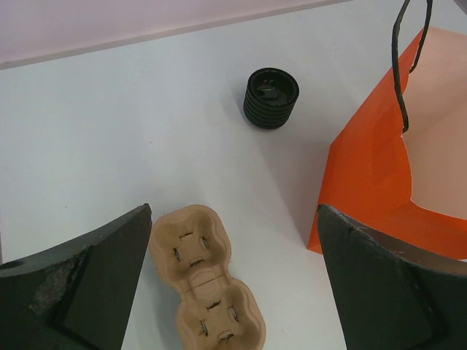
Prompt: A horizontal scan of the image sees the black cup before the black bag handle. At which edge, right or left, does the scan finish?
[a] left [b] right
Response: [b]

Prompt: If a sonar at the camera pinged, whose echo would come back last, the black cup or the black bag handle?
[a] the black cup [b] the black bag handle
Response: [a]

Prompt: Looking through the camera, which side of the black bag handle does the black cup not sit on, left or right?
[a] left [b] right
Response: [b]

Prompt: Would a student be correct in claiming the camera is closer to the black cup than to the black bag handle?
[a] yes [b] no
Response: [b]

